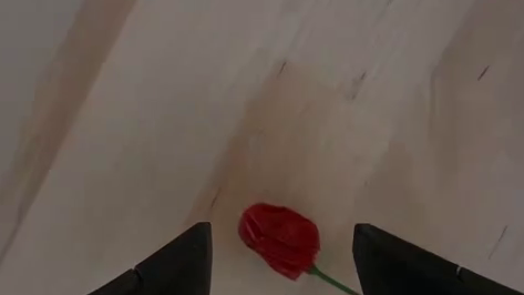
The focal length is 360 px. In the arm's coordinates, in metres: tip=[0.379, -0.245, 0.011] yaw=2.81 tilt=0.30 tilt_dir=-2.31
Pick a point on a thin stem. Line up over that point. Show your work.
Thin stem: pixel (312, 271)
Spot straight below the gripper: (279, 236)
Gap right in the image ≈ 0.013 m
Gap up in the image ≈ -0.013 m
Image right, in the arm's axes = (cos(yaw), sin(yaw)) = (cos(2.81), sin(2.81)) = (-0.946, 0.326)
Image up, in the arm's axes = (-sin(yaw), cos(yaw)) = (-0.326, -0.946)
Move = gap right · image right + gap up · image up = 0.013 · (-0.946, 0.326) + (-0.013) · (-0.326, -0.946) = (-0.008, 0.017) m
Goal = tip + move = (0.379, -0.245) + (-0.008, 0.017) = (0.371, -0.228) m
Length of the move = √((-0.008)² + 0.017²) = 0.019 m
Lined up to begin with (within 0.02 m)? 0.019 < 0.02, so yes
